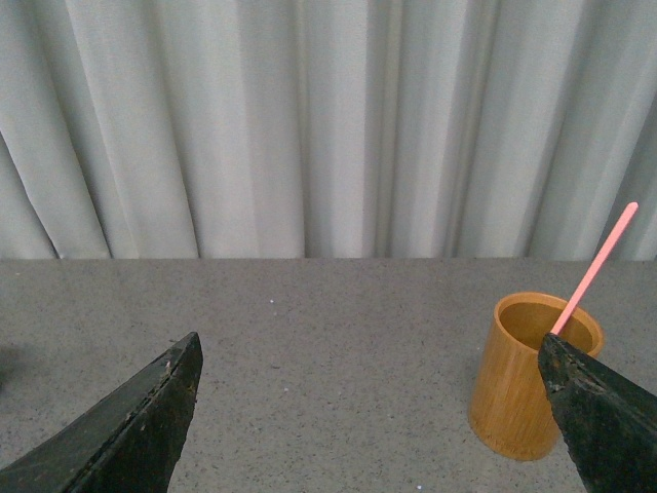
* **distance from camera to the spot at pixel 535,314:** 14.5 inches
* **the spot at pixel 295,77 or the orange wooden holder at 531,379 farther away:** The spot at pixel 295,77
* **closer: the spot at pixel 608,118 or the spot at pixel 390,354:** The spot at pixel 390,354
* **sensor-to-spot at pixel 130,179 distance:** 22.5 inches
